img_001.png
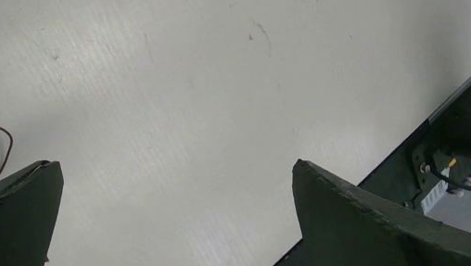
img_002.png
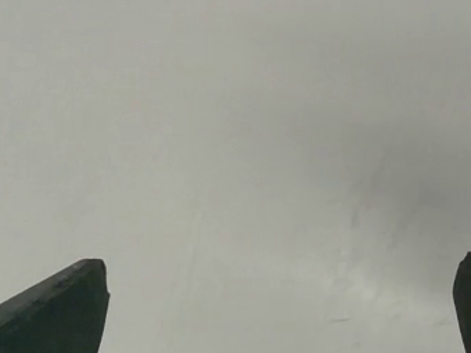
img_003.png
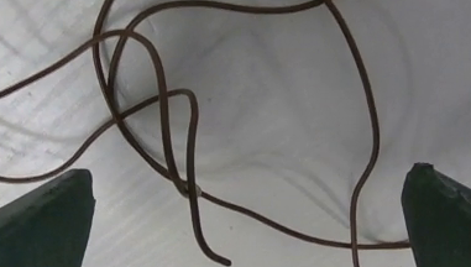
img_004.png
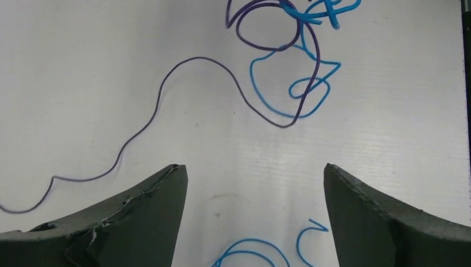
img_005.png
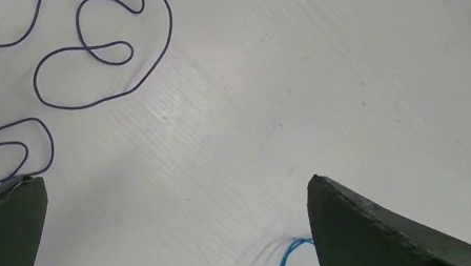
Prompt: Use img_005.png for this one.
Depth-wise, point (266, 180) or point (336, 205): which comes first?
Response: point (336, 205)

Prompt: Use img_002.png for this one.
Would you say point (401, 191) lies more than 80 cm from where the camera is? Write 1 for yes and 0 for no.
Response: 0

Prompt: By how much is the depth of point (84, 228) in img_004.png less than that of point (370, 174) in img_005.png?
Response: 31.3 cm

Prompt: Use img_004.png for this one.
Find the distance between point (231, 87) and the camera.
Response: ~29.6 cm

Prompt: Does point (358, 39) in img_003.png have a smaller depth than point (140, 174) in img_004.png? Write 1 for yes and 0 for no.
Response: 1

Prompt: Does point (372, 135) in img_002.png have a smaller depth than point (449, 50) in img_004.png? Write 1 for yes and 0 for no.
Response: 0

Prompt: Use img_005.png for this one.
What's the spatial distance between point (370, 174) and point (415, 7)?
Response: ~14.5 cm

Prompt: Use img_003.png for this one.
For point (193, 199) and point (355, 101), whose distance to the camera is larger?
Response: point (193, 199)

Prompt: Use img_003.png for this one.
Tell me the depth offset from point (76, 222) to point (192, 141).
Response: ~3.4 cm

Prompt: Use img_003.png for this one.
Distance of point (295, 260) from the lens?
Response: ~19.4 cm

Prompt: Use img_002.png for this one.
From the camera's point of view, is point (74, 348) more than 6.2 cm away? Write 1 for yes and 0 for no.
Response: 1

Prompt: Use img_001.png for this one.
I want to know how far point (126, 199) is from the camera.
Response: ~33.6 cm

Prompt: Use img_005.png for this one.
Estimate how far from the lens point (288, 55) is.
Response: ~35.7 cm

